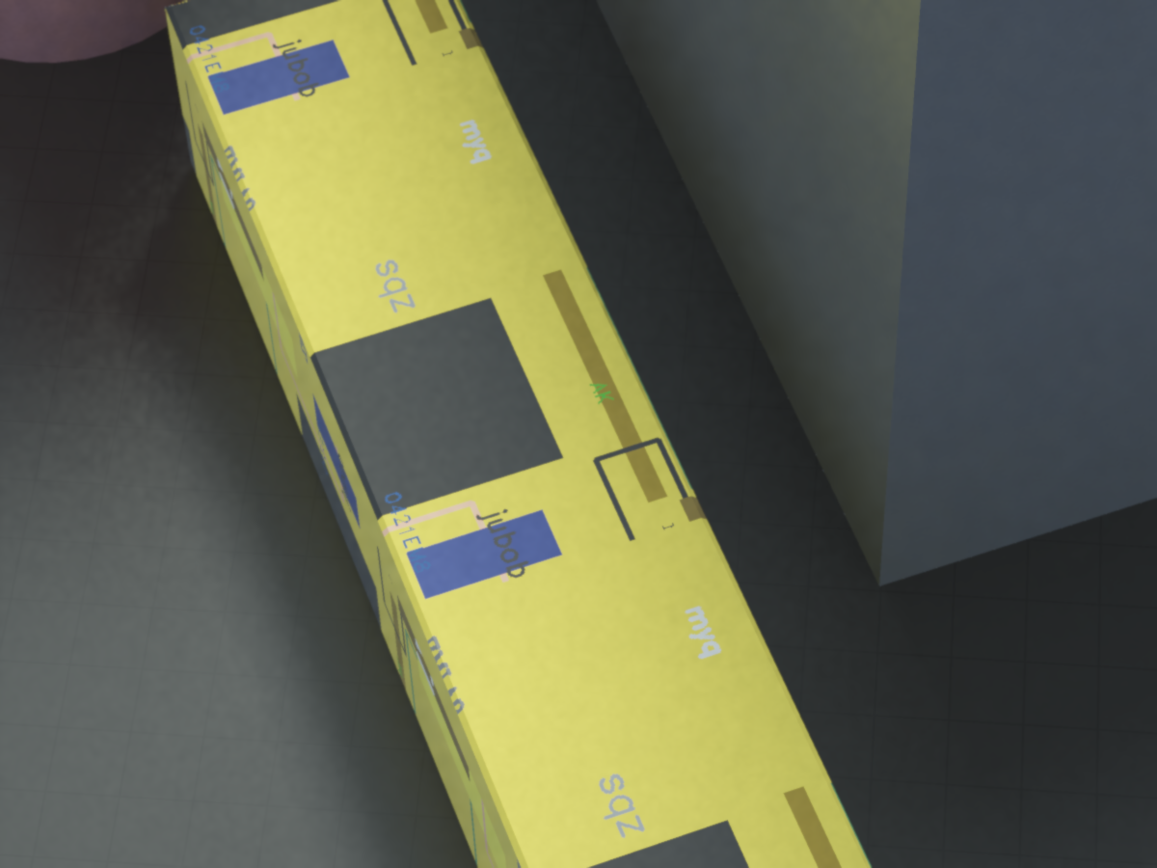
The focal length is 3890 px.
What depth would a depth sensor at the camera report for the point at (x=942, y=784)? Roughly is fine.
57 centimetres or so.
What depth would a depth sensor at the camera report for the point at (x=183, y=62)? Roughly is fine.
61 centimetres or so.
What depth would a depth sensor at the camera report for the point at (x=611, y=640)? Roughly is fine.
54 centimetres or so.
What depth would a depth sensor at the camera report for the point at (x=1017, y=858)? Roughly is fine.
56 centimetres or so.
What depth would a depth sensor at the camera report for the point at (x=347, y=462)? Roughly is fine.
57 centimetres or so.
What depth would a depth sensor at the camera report for the point at (x=1034, y=176)? Roughly is fine.
52 centimetres or so.
I'm wondering how far the point at (x=611, y=640) is from the point at (x=347, y=462). Roughly is fine.
The distance is about 5 centimetres.
How far off is the point at (x=1017, y=858) from the point at (x=1034, y=176)? Roughly is fine.
11 centimetres
